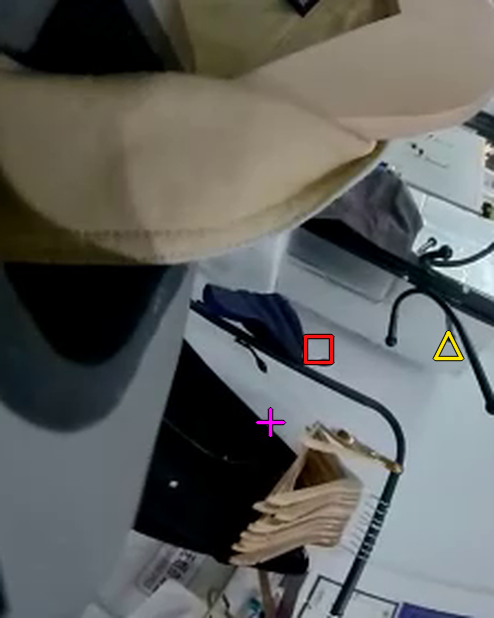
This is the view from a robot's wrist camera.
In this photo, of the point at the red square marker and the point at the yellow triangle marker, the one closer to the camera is the point at the yellow triangle marker.
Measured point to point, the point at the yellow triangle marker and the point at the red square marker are 41.5 cm apart.
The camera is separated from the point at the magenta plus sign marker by 103.2 cm.
